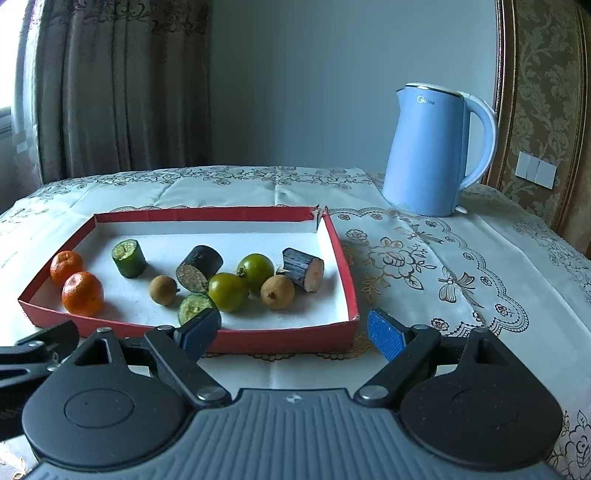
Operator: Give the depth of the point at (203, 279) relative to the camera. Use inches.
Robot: 9.3 inches or so.
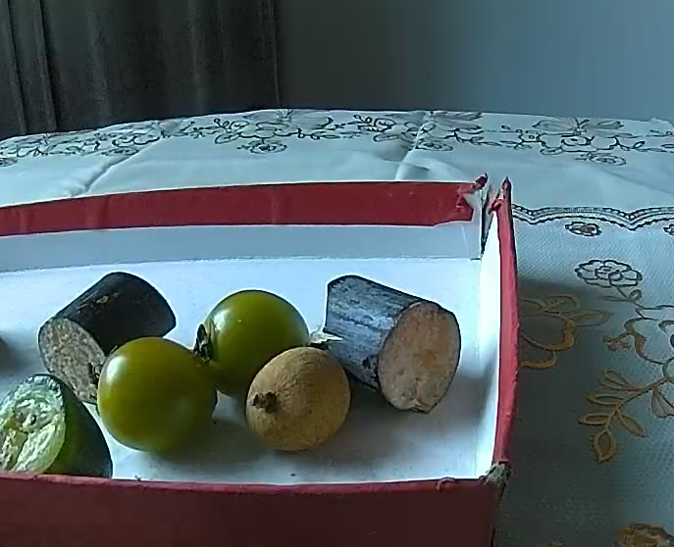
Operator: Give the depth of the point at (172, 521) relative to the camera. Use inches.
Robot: 6.0 inches or so.
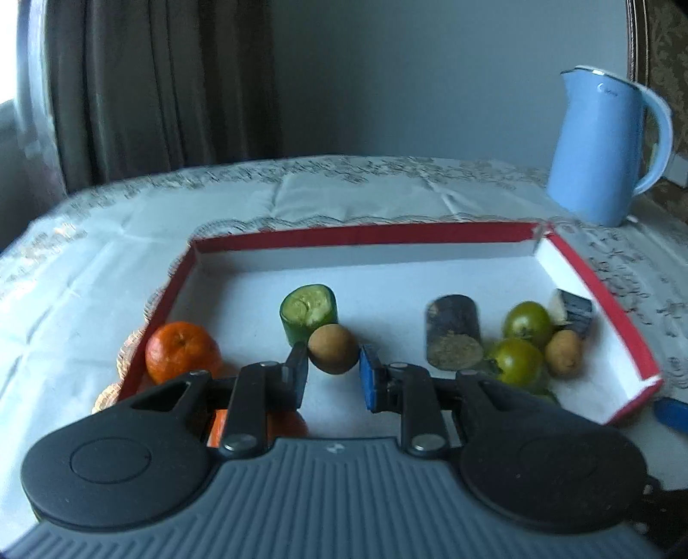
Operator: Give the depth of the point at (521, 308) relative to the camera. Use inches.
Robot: 6.9 inches or so.
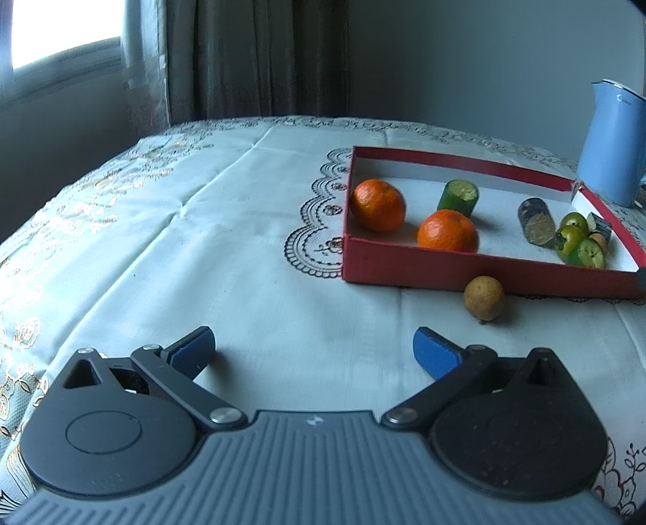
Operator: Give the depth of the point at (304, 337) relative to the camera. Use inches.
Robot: 6.2 inches or so.
